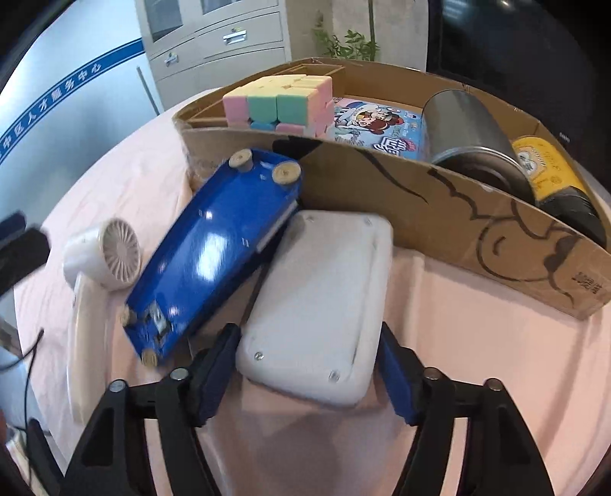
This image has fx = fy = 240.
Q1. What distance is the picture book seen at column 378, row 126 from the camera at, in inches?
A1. 7.3 in, roughly.

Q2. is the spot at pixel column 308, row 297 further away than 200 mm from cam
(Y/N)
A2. N.

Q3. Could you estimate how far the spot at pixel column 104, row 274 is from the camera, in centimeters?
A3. It's about 12.2 cm away.

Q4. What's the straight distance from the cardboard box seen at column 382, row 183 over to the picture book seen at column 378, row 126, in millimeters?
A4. Best guess: 113 mm.

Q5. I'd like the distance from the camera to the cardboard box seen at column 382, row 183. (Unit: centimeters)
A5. Looks like 11.8 cm.

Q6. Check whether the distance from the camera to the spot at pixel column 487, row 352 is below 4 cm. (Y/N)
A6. N.

